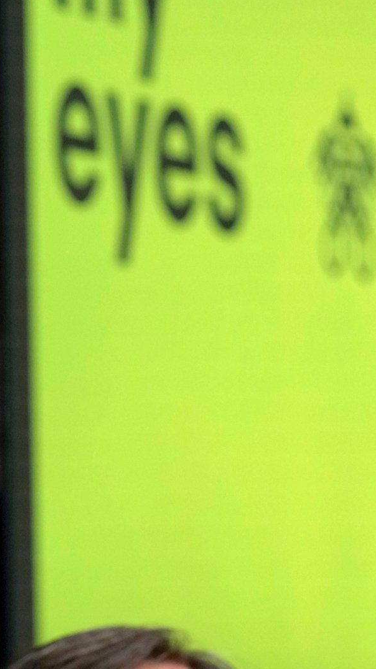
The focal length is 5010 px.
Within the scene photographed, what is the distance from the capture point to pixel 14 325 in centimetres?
716

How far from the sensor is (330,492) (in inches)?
314

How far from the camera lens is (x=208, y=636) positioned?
297 inches

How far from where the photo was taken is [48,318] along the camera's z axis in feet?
23.9

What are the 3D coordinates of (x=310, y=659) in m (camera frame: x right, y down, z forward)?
(0.19, 0.51, 7.82)

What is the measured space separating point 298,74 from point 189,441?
2.92 ft

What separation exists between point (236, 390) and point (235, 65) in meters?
0.58

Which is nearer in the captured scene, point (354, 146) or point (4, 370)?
point (4, 370)

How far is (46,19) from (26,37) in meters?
0.09

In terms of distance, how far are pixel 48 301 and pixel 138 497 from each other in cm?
33

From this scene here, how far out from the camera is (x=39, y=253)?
287 inches

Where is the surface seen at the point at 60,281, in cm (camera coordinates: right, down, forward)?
(-19, -8, 732)

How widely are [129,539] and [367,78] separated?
142 cm

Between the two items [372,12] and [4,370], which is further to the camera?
[372,12]

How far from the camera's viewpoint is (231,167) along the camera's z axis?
7.97m

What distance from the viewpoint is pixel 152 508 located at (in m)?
7.41

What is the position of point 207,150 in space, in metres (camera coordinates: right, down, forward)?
(0.03, -0.29, 7.88)

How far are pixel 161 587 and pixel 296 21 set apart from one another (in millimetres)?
1269

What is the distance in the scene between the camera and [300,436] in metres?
7.96

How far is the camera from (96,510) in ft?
23.7
